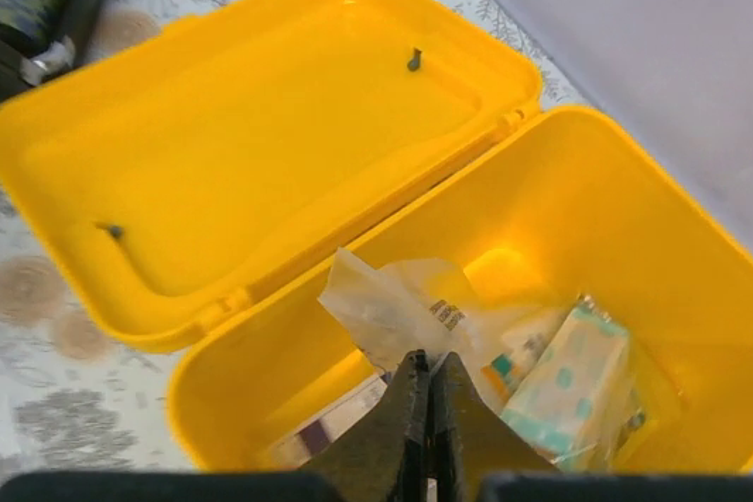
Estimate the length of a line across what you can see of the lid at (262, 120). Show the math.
Physical span ≈ 22.0 cm
Edges: (49, 252), (446, 7)
Span in pixels = sqrt((446 - 49)^2 + (252 - 7)^2) = 467 px
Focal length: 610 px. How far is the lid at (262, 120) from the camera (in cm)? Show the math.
Distance from the camera = focal length * physical span / span in pixels = 610 * 22.0 / 467 = 28.7 cm
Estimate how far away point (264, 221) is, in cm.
25.6
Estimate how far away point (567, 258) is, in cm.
35.4
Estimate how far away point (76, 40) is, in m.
0.360
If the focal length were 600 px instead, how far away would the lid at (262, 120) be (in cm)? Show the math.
Distance from the camera = focal length * physical span / span in pixels = 600 * 22.0 / 467 = 28.3 cm
